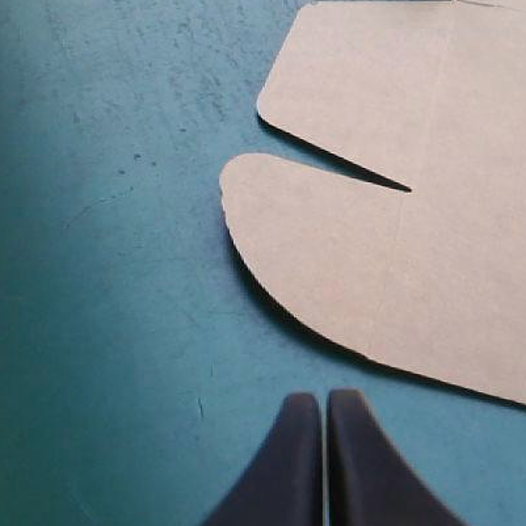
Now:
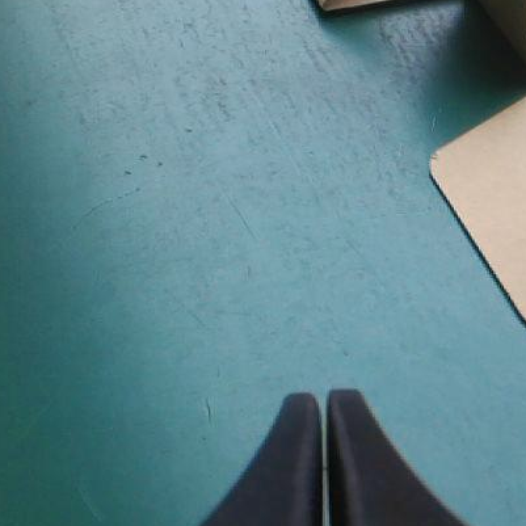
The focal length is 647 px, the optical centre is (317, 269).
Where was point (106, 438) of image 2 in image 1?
[99, 438]
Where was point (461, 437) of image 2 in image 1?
[453, 437]
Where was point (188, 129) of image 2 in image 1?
[182, 128]
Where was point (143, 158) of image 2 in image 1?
[137, 157]
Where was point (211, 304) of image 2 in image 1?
[205, 304]
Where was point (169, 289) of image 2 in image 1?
[163, 288]
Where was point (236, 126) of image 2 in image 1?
[231, 126]
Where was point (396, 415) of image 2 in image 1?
[389, 415]
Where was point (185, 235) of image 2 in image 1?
[179, 235]
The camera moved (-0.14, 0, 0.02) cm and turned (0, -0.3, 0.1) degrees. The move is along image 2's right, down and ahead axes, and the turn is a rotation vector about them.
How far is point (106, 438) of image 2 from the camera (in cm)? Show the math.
In image 1: (99, 438)
Lens distortion: small
Corrected for the turn = (99, 438) rotated by (0, 0.3, -0.1) degrees = (103, 438)
Shift in x = 103 − 106 = -3 px, too small to triangulate
Estimated depth ≈ 25.9 cm
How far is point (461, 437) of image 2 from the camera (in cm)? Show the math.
In image 1: (453, 437)
Lens distortion: small
Corrected for the turn = (453, 437) rotated by (0, 0.3, -0.1) degrees = (457, 437)
Shift in x = 457 − 461 = -4 px, too small to triangulate
Estimated depth ≈ 26.7 cm
